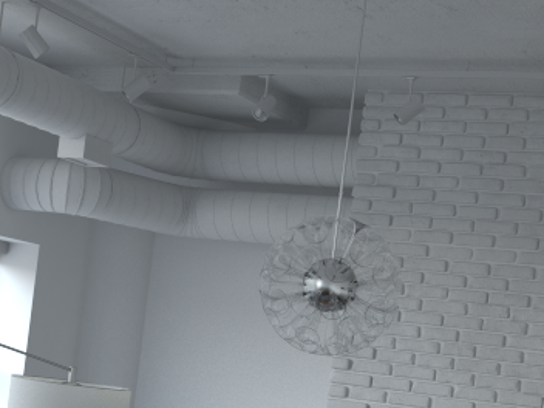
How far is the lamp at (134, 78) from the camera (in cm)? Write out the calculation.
Opposite edges: (138, 57), (124, 95)
True span ≈ 21.2 cm
Apparent span = sqrt((138 - 124)^2 + (95 - 57)^2) = 40 px
Focal length ≈ 1370 px
Depth = focal length * true span / apparent span = 1370 * 21.2 / 40 = 726.1 cm
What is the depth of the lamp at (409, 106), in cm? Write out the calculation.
Opposite edges: (415, 80), (396, 122)
True span ≈ 22.8 cm
Apparent span = sqrt((415 - 396)^2 + (122 - 80)^2) = 46 px
Depth = focal length * true span / apparent span = 1370 * 22.8 / 46 = 679.0 cm
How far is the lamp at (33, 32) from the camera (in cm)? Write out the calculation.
Opposite edges: (36, 6), (45, 53)
True span ≈ 22.3 cm
Apparent span = sqrt((45 - 36)^2 + (53 - 6)^2) = 48 px
Depth = focal length * true span / apparent span = 1370 * 22.3 / 48 = 636.5 cm
